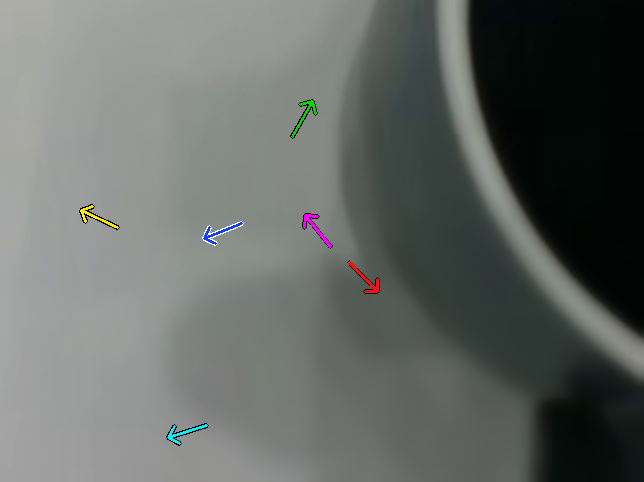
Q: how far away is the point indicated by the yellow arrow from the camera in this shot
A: 8.2 in
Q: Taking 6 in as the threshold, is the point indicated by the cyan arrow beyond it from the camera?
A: Yes
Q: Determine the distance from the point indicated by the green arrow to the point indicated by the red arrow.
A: 1.5 in
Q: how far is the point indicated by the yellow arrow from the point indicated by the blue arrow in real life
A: 0.9 in
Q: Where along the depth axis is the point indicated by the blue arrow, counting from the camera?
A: 8.1 in
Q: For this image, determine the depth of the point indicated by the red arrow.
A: 8.0 in
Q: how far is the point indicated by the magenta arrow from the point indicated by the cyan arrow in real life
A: 1.9 in
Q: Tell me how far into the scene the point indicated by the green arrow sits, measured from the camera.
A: 8.1 in
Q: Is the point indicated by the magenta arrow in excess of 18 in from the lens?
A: No
